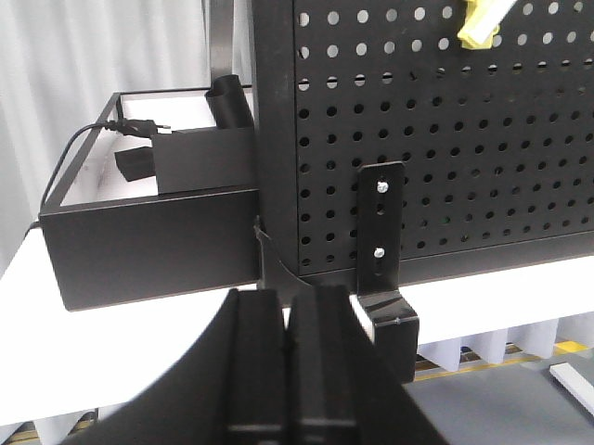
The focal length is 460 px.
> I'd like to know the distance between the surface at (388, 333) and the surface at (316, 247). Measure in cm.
6.8 centimetres
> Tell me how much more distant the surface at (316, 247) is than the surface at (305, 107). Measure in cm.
3.8 centimetres
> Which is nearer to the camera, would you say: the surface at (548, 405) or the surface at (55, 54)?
the surface at (55, 54)
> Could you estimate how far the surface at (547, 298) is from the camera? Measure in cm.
31.8 centimetres
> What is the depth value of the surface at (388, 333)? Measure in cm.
28.3 centimetres
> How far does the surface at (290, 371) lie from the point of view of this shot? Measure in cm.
8.2 centimetres
